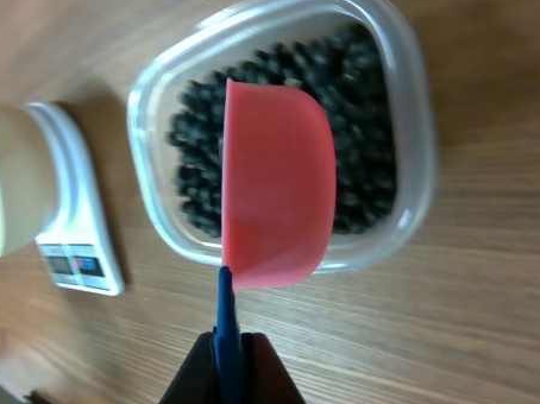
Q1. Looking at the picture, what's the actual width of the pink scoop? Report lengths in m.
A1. About 0.034 m.

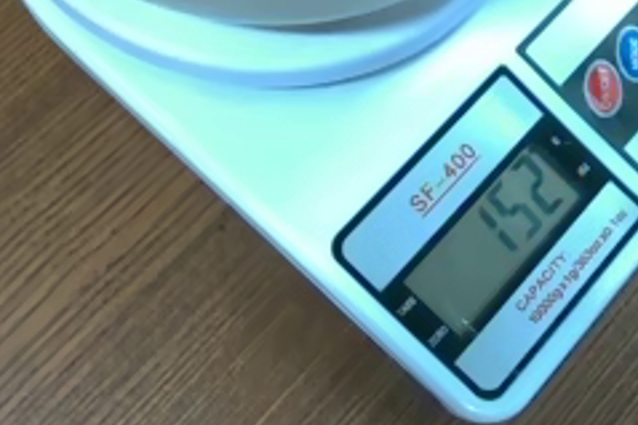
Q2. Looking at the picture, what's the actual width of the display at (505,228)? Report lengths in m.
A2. About 0.021 m.

